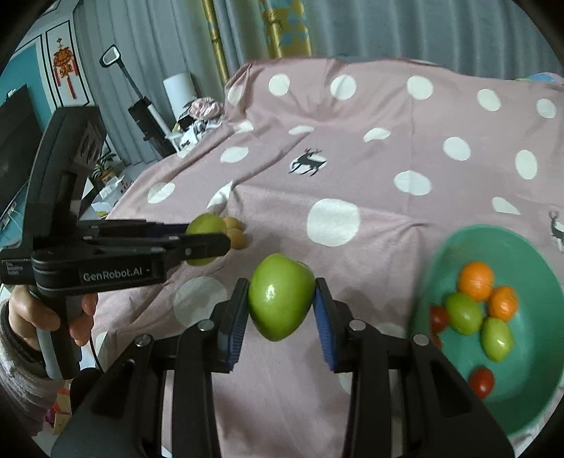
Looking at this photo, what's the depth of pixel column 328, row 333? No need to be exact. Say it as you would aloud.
Seventy-seven millimetres

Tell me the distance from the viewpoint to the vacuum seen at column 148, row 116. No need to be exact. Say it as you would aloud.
One thousand forty-five millimetres

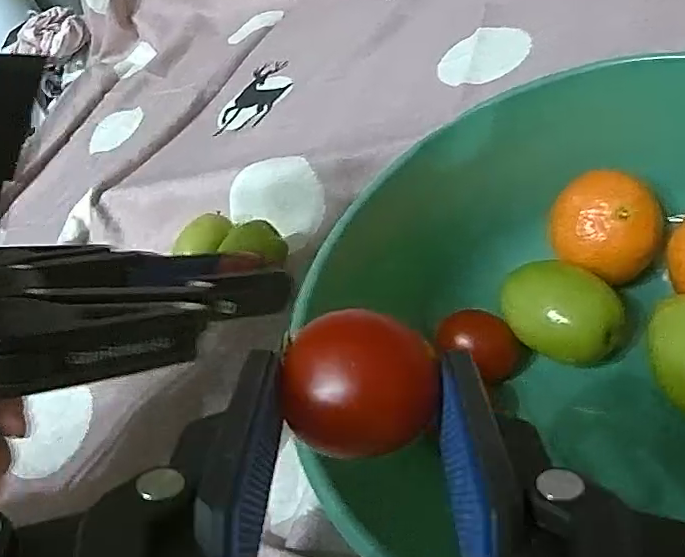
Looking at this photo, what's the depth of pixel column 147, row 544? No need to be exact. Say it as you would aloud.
Seventy-one millimetres

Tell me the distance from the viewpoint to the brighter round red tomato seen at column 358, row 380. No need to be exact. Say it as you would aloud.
One hundred three millimetres

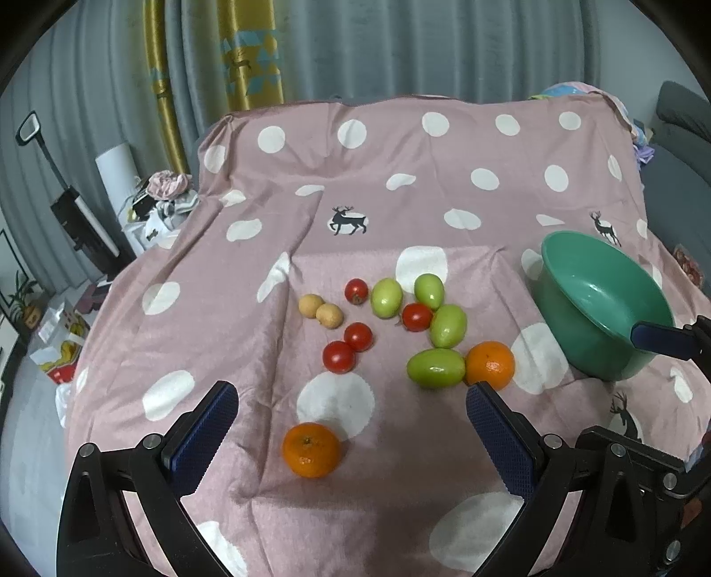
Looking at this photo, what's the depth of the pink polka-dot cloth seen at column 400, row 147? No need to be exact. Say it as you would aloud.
Five hundred fifty-one millimetres

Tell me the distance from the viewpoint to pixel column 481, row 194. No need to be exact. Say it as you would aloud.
Four hundred ninety-nine millimetres

